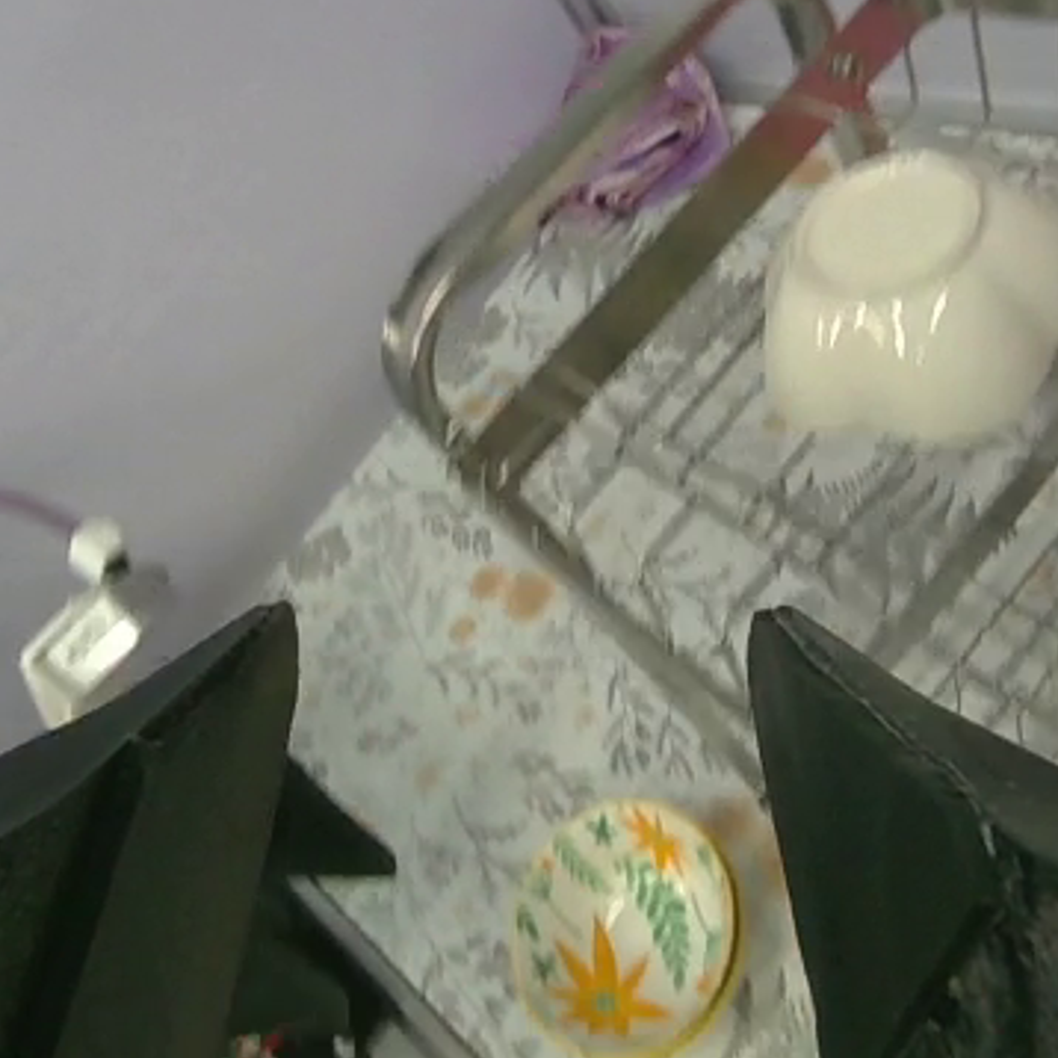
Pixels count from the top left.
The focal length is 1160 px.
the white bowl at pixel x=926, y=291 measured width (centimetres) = 7.8
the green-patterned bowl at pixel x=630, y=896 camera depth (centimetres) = 61.6
